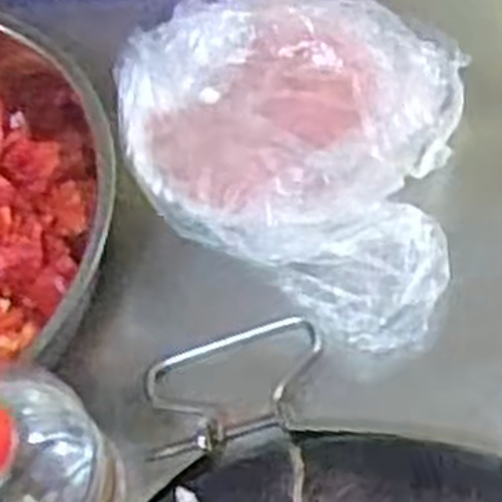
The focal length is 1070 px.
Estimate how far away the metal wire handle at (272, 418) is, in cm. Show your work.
Edge pixels: (145, 397), (322, 341)
Real size ~ 9.1 cm
Apparent size = sqrt((322 - 145)**2 + (397 - 341)**2) = 186 px
Depth = focal length * real size / apparent size = 1070 * 9.1 / 186 = 52.3 cm
